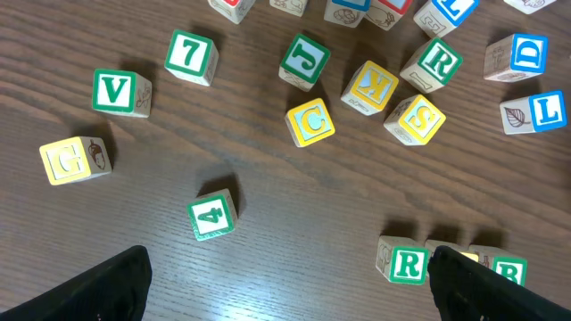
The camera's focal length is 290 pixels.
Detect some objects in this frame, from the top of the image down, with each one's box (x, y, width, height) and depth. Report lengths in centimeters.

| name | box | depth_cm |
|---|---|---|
| wooden alphabet block | [165, 30, 54, 56] | 21.4 |
| wooden alphabet block | [484, 34, 65, 48] | 23.3 |
| wooden alphabet block | [279, 34, 51, 58] | 22.1 |
| wooden alphabet block | [400, 38, 63, 56] | 22.8 |
| wooden alphabet block | [341, 61, 58, 55] | 22.5 |
| wooden alphabet block | [92, 69, 60, 49] | 21.1 |
| wooden alphabet block | [500, 91, 67, 44] | 23.5 |
| wooden alphabet block | [384, 95, 62, 50] | 22.8 |
| wooden alphabet block | [286, 98, 49, 49] | 22.2 |
| wooden alphabet block | [39, 136, 73, 49] | 21.0 |
| wooden alphabet block | [187, 189, 50, 52] | 21.9 |
| wooden alphabet block | [376, 235, 54, 50] | 23.0 |
| wooden alphabet block | [468, 245, 59, 41] | 23.7 |

